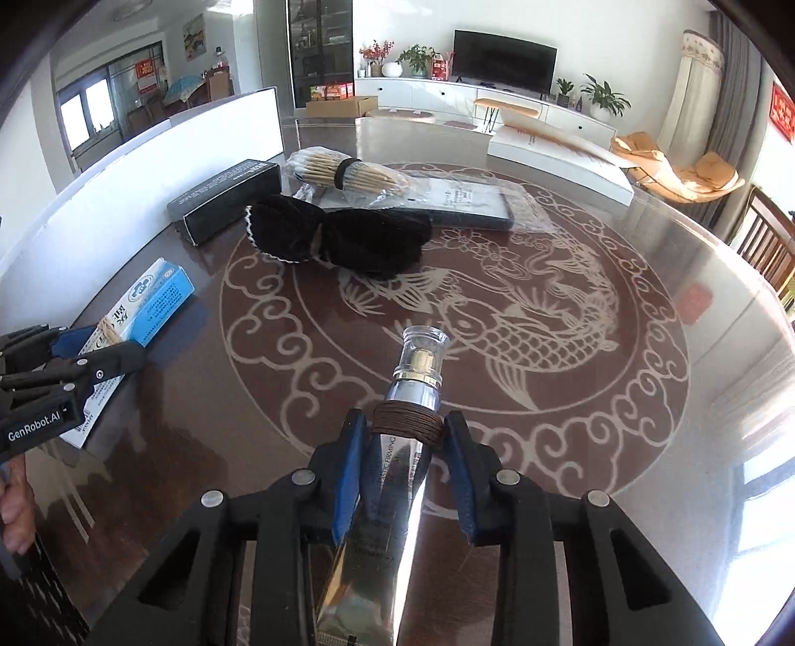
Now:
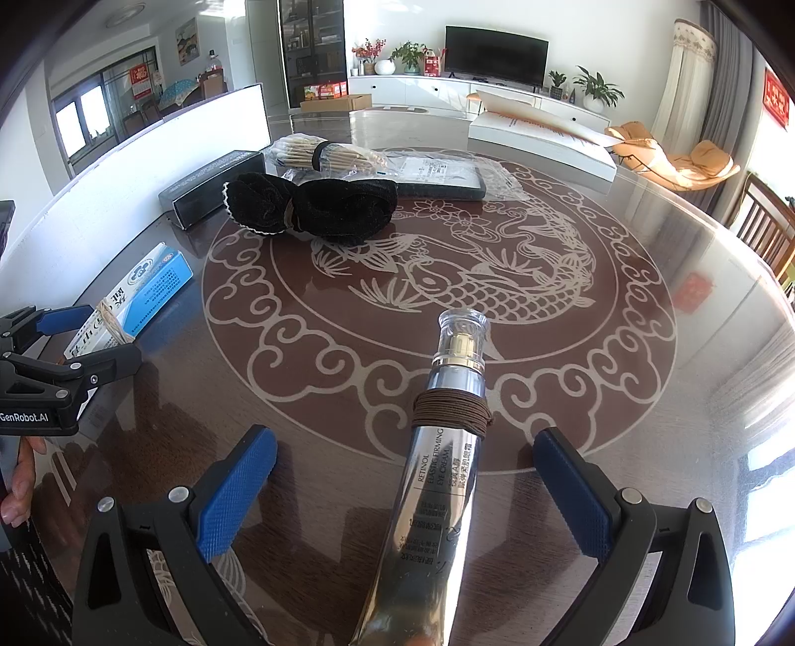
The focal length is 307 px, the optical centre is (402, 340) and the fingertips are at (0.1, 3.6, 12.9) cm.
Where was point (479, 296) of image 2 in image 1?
[513, 342]
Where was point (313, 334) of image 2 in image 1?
[350, 382]
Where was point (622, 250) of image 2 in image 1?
[642, 285]
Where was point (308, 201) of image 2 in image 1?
[339, 232]
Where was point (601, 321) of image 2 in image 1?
[624, 365]
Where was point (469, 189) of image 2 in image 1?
[497, 219]
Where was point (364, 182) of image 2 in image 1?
[398, 213]
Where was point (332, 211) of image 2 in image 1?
[366, 246]
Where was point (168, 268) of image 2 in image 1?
[169, 284]
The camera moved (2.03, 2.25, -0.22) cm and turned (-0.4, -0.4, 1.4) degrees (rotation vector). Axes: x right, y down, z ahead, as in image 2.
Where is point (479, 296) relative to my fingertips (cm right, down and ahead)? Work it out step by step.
Same point in image 1: (513, 342)
Lens distortion: small
Without the rotation = (513, 342) rotated by (0.4, 0.4, -1.4) degrees = (515, 337)
Disparity in y = 337 - 296 = 41 px
Pixels from centre = 337 - 340 = -3 px
Depth = (focal length * move down - pixels from centre * move ahead) / disparity = (307 * 2.25 - (-3) * (-0.22)) / 41 = (690.75 - 0.66) / 41 = 690.09 / 41 = 16.8 cm
Right of the camera = (x - centre x) * depth / focal length = (479 - 402) * 16.8 / 307 = 4.2 cm
Down from the camera = (y - centre y) * depth / focal length = (296 - 340) * 16.8 / 307 = -2.4 cm
From the fingertips = (right, down, depth) - fingertips = (4.2, -2.4, 16.8) - (0.1, 3.6, 12.9) = (4.1, -6.0, 3.9) cm
If I closed now, would that point be between the fingertips? no
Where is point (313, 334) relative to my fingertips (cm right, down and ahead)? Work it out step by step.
Same point in image 1: (350, 382)
Lens distortion: small
Without the rotation = (350, 382) rotated by (0.4, 0.4, -1.4) degrees = (353, 381)
Disparity in y = 381 - 334 = 47 px
Pixels from centre = 381 - 340 = 41 px
Depth = (focal length * move down - pixels from centre * move ahead) / disparity = (307 * 2.25 - 41 * (-0.22)) / 47 = (690.75 - (-9.02)) / 47 = 699.77 / 47 = 14.9 cm
Right of the camera = (x - centre x) * depth / focal length = (313 - 402) * 14.9 / 307 = -4.3 cm
Down from the camera = (y - centre y) * depth / focal length = (334 - 340) * 14.9 / 307 = -0.3 cm
From the fingertips = (right, down, depth) - fingertips = (-4.3, -0.3, 14.9) - (0.1, 3.6, 12.9) = (-4.4, -3.9, 2.0) cm
If I closed now, would that point be between the fingertips? no
